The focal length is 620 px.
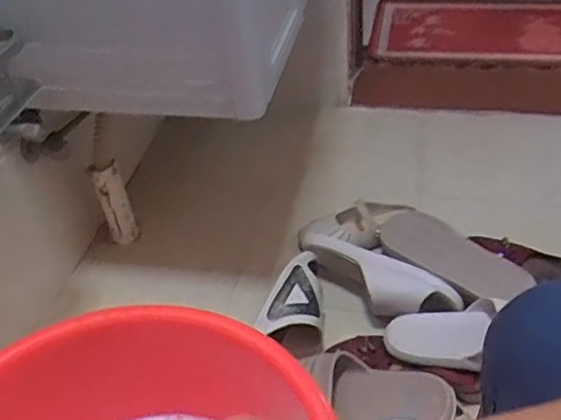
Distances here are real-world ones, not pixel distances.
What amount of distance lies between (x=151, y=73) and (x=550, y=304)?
54.6 centimetres

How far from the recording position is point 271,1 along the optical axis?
31.84 inches

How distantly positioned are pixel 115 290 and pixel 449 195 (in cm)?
67.4

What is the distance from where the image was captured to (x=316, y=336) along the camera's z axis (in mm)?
882

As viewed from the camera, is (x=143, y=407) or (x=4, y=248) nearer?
(x=143, y=407)

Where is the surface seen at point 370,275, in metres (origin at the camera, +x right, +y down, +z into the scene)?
(0.137, 0.101, 0.942)

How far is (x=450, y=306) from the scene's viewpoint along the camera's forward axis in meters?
0.885

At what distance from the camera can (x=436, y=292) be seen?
2.902 ft

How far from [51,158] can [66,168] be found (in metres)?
0.037

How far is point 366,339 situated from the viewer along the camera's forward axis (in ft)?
3.040

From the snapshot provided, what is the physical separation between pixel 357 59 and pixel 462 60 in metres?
0.265

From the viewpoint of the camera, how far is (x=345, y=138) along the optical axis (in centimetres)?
130.1

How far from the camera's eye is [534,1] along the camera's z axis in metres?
1.767

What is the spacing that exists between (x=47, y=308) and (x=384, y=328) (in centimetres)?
56.3

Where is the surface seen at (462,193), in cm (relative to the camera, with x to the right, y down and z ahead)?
(36.5, -3.3, 122.5)

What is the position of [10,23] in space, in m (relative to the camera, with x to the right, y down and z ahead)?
(-0.341, -0.237, 0.787)

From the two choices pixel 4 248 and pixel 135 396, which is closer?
pixel 135 396

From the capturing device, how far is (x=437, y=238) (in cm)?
99.4

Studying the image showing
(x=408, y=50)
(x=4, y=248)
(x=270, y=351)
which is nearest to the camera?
(x=270, y=351)

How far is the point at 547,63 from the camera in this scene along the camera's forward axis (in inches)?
59.25

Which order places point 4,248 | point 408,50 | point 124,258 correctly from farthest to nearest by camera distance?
1. point 408,50
2. point 124,258
3. point 4,248

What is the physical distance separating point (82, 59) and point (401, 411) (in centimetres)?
60.7

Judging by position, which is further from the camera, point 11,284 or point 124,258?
point 124,258
